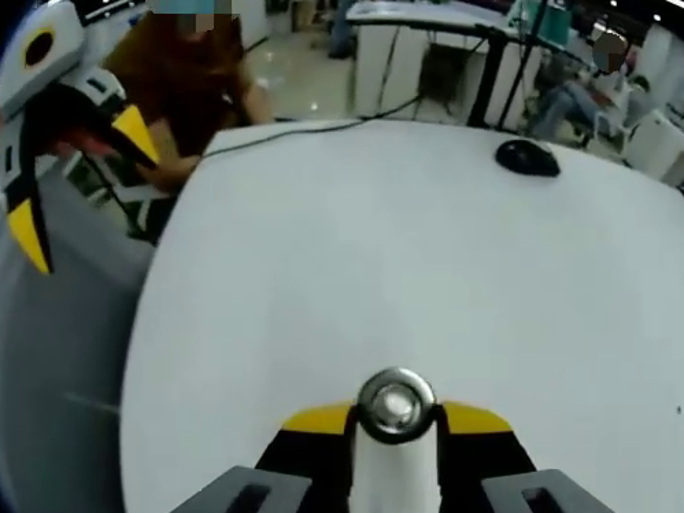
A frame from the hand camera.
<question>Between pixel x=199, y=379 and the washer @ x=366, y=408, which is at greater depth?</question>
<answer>pixel x=199, y=379</answer>
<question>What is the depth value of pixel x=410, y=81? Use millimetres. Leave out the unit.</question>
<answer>1726</answer>
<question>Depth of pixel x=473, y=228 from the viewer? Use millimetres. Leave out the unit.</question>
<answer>279</answer>
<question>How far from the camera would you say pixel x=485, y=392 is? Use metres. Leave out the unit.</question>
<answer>0.182</answer>
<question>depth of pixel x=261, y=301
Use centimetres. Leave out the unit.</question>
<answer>23.9</answer>
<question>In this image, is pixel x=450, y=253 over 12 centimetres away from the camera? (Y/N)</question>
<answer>Y.</answer>
